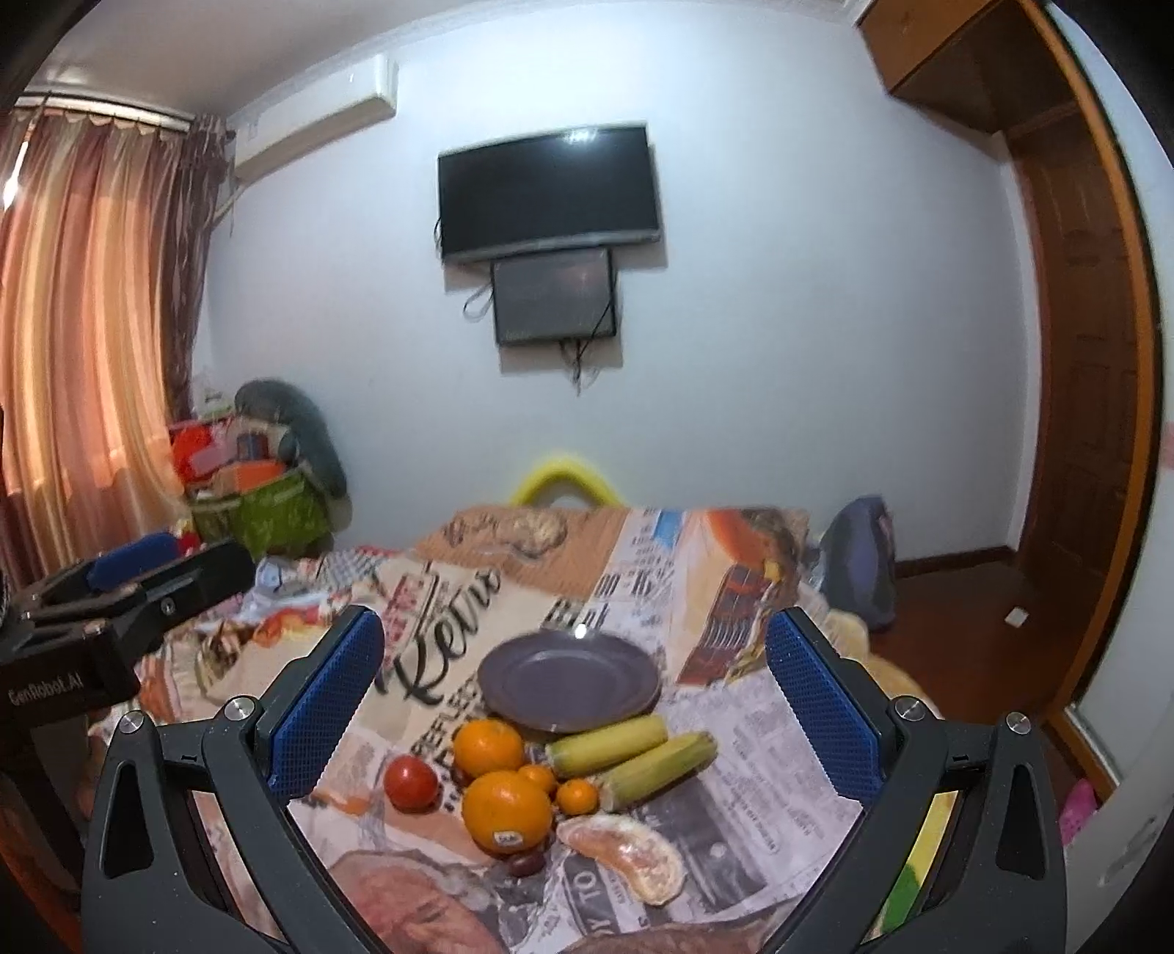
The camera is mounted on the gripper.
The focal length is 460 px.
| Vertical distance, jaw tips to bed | 27.3 cm. |
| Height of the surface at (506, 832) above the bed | 4.6 cm. |
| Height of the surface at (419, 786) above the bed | 3.3 cm. |
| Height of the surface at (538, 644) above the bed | 0.0 cm. |
